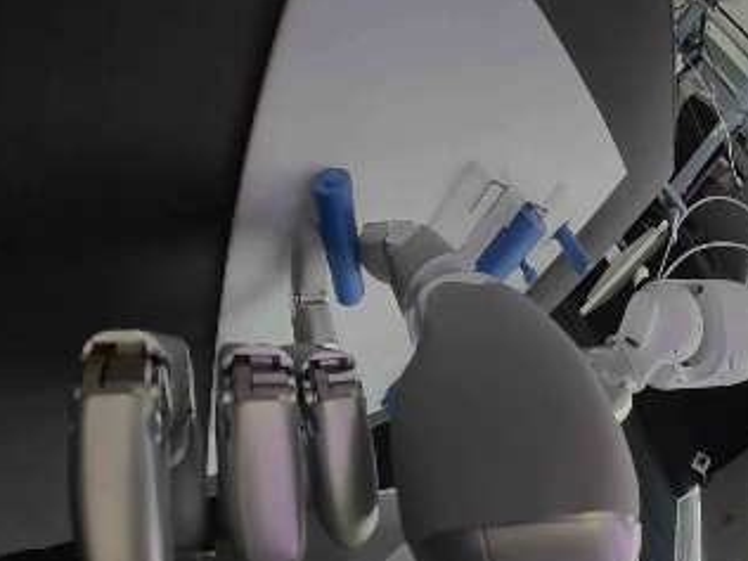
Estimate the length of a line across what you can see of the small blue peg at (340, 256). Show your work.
Real size ~ 5.2 cm
Edge pixels: (330, 168), (346, 305)
Size in pixels = sqrt((346 - 330)**2 + (305 - 168)**2) = 138 px
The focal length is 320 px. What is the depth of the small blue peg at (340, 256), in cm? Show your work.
Distance from the camera = focal length * real size / size in pixels = 320 * 5.2 / 138 = 12.1 cm
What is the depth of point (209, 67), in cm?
7.1
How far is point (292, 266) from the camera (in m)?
0.124
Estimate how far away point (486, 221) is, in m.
0.176
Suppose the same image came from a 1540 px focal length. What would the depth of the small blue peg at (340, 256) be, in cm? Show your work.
Distance from the camera = focal length * real size / size in pixels = 1540 * 5.2 / 138 = 58.0 cm
